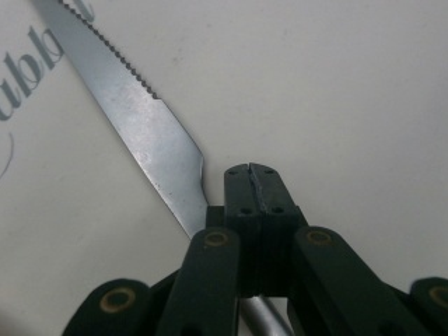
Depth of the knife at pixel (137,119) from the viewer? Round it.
11 cm
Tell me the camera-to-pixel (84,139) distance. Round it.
11 cm
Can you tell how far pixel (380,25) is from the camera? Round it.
13 cm
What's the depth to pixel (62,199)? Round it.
11 cm
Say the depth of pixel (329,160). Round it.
12 cm
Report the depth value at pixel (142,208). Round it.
11 cm
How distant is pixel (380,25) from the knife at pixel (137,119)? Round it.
11 cm
